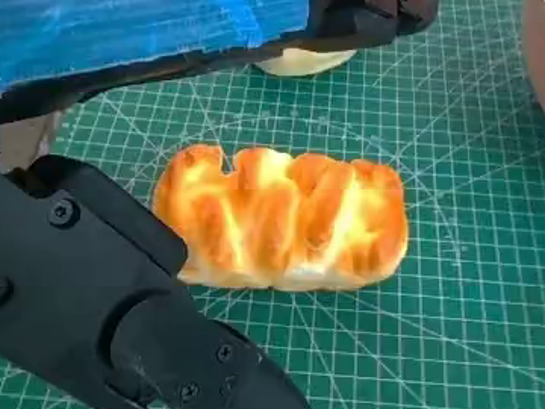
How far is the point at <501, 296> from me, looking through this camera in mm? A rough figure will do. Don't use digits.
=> two hundred seventy-eight millimetres
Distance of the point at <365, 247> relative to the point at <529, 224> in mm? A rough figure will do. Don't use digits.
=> one hundred three millimetres
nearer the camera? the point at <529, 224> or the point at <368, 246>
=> the point at <368, 246>
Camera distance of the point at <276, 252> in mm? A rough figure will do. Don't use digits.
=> two hundred fifty-two millimetres
